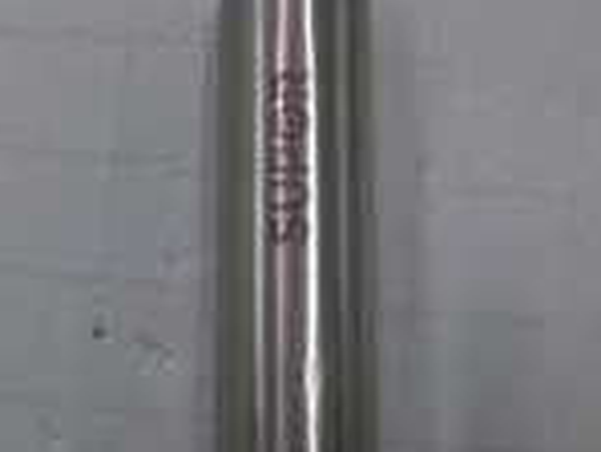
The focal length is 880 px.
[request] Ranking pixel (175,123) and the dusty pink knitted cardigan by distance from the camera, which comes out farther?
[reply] Not in this picture.
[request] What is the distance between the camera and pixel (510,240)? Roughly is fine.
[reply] 0.14 m.
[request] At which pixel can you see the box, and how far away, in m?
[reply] No box visible.
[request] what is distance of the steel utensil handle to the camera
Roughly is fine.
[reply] 0.12 m.
